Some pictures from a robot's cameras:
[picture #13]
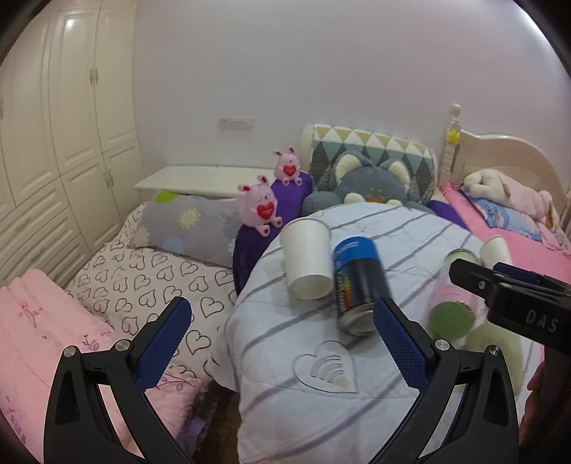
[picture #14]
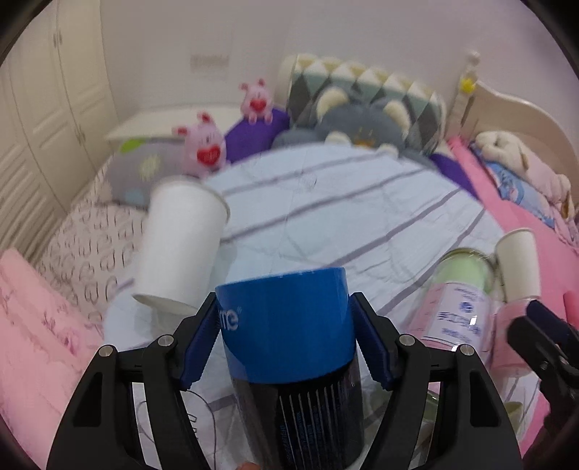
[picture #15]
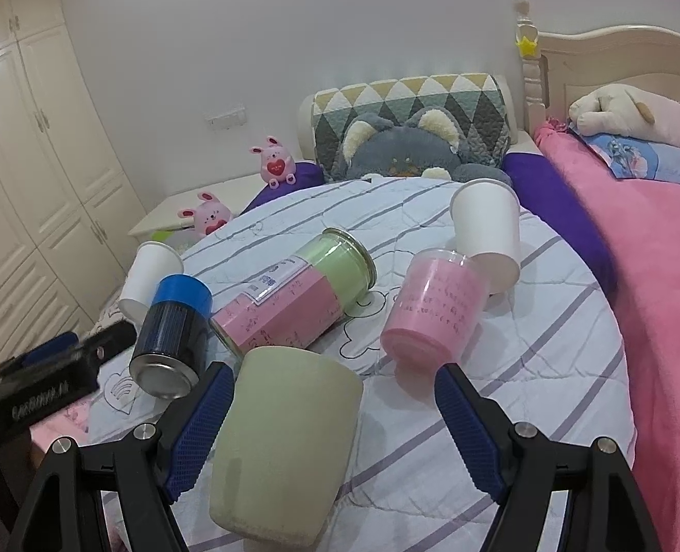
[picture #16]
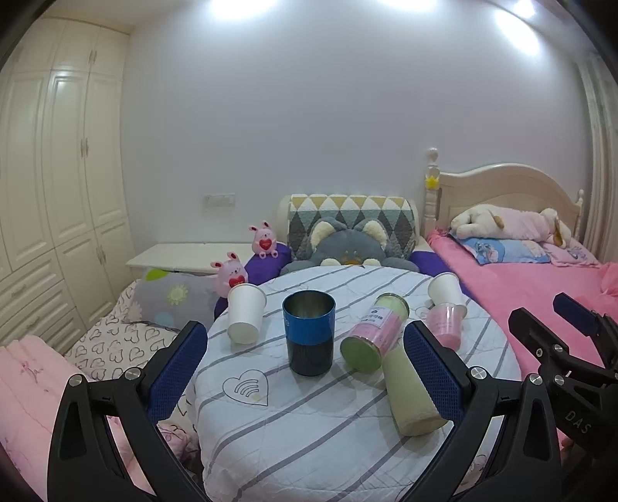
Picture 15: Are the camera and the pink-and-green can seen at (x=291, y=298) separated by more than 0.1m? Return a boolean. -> true
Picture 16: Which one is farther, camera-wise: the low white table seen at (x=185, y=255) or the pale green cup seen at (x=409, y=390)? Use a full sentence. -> Out of the low white table seen at (x=185, y=255) and the pale green cup seen at (x=409, y=390), the one further from the camera is the low white table.
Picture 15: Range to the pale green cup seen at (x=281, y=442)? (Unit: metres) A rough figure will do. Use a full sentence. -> The distance from the camera to the pale green cup seen at (x=281, y=442) comes out to 0.14m.
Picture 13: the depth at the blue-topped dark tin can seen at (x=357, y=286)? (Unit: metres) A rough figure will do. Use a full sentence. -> The camera is separated from the blue-topped dark tin can seen at (x=357, y=286) by 0.22m.
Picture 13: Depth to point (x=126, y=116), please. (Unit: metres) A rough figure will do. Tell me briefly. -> The depth at point (x=126, y=116) is 1.25m.
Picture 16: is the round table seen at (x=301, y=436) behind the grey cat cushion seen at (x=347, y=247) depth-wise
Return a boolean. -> false
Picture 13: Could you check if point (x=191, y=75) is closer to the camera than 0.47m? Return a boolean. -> false
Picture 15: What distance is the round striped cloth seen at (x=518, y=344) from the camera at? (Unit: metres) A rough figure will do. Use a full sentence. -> The round striped cloth seen at (x=518, y=344) has a depth from the camera of 0.21m.
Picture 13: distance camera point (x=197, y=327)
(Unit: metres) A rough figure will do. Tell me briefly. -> The estimated depth of point (x=197, y=327) from the camera is 0.67m.
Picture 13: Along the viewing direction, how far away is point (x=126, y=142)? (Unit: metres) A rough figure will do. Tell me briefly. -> Point (x=126, y=142) appears at a camera distance of 1.35m.
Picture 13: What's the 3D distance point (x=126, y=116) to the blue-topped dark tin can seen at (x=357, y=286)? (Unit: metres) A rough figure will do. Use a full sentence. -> The segment joining point (x=126, y=116) and the blue-topped dark tin can seen at (x=357, y=286) has a length of 1.95m.
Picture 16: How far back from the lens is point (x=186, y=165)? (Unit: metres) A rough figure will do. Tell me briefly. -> The photo places point (x=186, y=165) at a depth of 1.40m.
